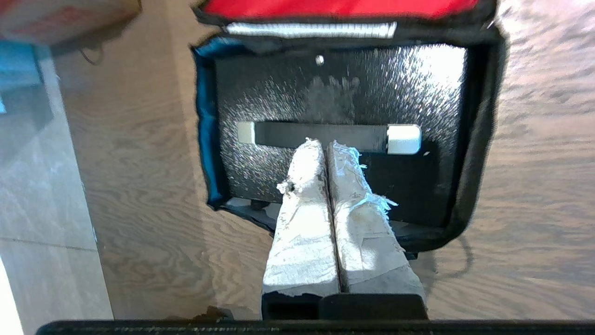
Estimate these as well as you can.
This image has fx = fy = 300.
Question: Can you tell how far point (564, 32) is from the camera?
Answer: 12.9 inches

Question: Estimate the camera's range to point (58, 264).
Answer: 33.0 inches

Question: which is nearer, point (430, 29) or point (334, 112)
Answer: point (430, 29)

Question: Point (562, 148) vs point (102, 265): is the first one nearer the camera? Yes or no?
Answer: yes

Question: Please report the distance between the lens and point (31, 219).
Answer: 33.4 inches

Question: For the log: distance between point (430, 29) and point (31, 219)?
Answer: 42.8 inches

